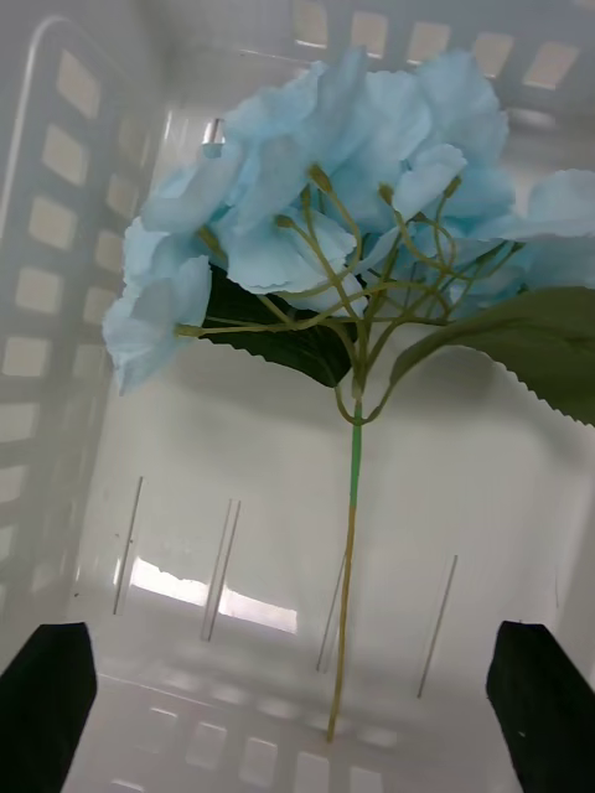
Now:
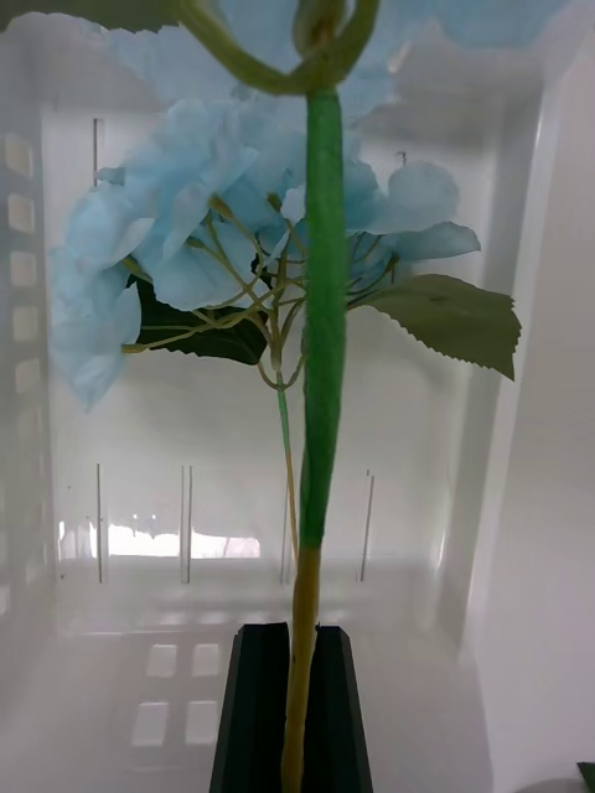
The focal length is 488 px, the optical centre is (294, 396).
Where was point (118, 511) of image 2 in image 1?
[150, 535]
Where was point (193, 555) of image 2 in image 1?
[221, 610]
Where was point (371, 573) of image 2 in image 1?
[433, 689]
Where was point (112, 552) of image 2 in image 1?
[133, 581]
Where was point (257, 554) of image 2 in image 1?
[294, 628]
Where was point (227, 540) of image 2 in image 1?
[262, 605]
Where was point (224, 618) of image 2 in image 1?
[242, 699]
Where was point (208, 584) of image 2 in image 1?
[231, 649]
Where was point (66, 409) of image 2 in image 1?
[122, 409]
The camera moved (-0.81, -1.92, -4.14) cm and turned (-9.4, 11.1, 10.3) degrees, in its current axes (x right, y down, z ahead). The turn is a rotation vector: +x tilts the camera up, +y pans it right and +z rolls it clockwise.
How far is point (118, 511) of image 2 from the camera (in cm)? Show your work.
In image 1: (150, 535)
Lens distortion: small
With the camera's turn undone = (150, 535) rotated by (9.4, -11.1, -10.3) degrees = (70, 491)
Disparity in x = 70 - 118 = -48 px
Pixels from centre = 70 - 294 = -224 px
Depth = (focal length · move right - pixels from centre · move ahead) / disparity = (488 · (-0.81) - (-224) · (-4.14)) / (-48) = (-395.28 - 927.36) / (-48) = -1322.64 / (-48) = 27.6 cm
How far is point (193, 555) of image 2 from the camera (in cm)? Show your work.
In image 1: (221, 610)
Lens distortion: small
With the camera's turn undone = (221, 610) rotated by (9.4, -11.1, -10.3) degrees = (161, 544)
Disparity in x = 161 - 193 = -32 px
Pixels from centre = 161 - 294 = -133 px
Depth = (focal length · move right - pixels from centre · move ahead) / disparity = (488 · (-0.81) - (-133) · (-4.14)) / (-32) = (-395.28 - 550.62) / (-32) = -945.9 / (-32) = 29.6 cm
